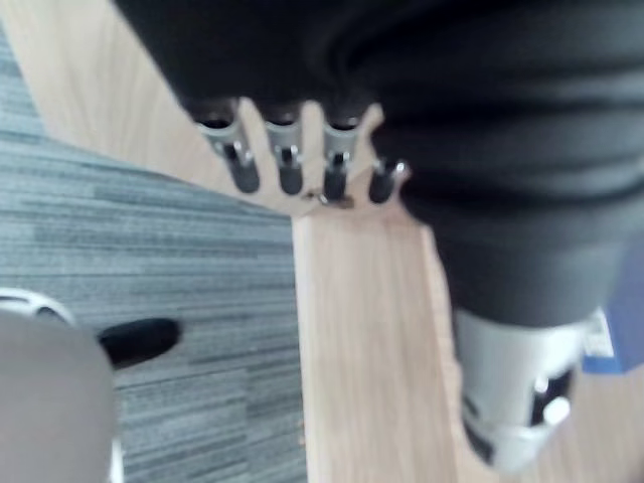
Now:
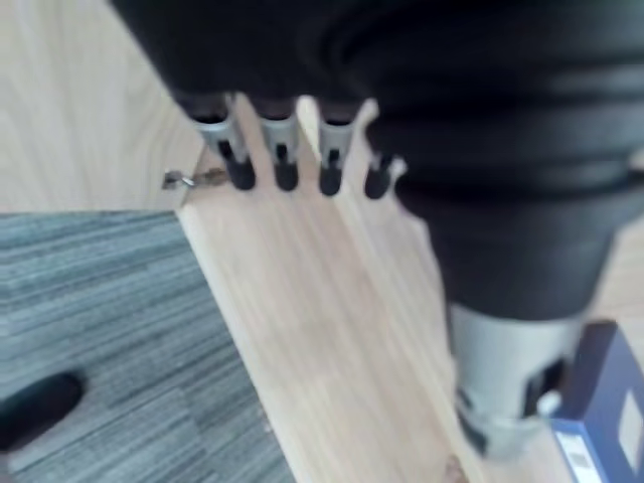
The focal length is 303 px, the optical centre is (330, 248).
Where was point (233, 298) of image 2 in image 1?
[317, 309]
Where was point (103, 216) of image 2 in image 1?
[240, 205]
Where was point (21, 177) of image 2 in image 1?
[217, 160]
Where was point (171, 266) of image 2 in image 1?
[274, 262]
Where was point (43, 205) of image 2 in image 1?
[212, 183]
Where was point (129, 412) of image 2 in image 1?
[202, 374]
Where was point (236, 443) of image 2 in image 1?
[272, 443]
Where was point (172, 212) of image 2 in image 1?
[289, 218]
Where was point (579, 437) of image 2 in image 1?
out of view
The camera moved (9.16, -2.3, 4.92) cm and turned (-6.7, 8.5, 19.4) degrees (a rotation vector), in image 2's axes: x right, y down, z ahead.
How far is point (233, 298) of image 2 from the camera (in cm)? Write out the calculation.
In image 1: (317, 309)
Lens distortion: small
Corrected for the turn = (317, 309) rotated by (6.7, -8.5, -19.4) degrees = (288, 282)
Parallax in x = 288 - 233 = 55 px
Pixels from centre = 288 - 330 = -42 px
Depth = (focal length · move right - pixels from centre · move ahead) / parallax = (303 · 9.16 - (-42) · 4.92) / 55 = (2775.48 - (-206.64)) / 55 = 2982.12 / 55 = 54.2 cm
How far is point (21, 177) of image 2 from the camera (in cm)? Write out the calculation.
In image 1: (217, 160)
Lens distortion: small
Corrected for the turn = (217, 160) rotated by (6.7, -8.5, -19.4) degrees = (125, 169)
Parallax in x = 125 - 21 = 104 px
Pixels from centre = 125 - 330 = -205 px
Depth = (focal length · move right - pixels from centre · move ahead) / parallax = (303 · 9.16 - (-205) · 4.92) / 104 = (2775.48 - (-1008.6)) / 104 = 3784.08 / 104 = 36.4 cm
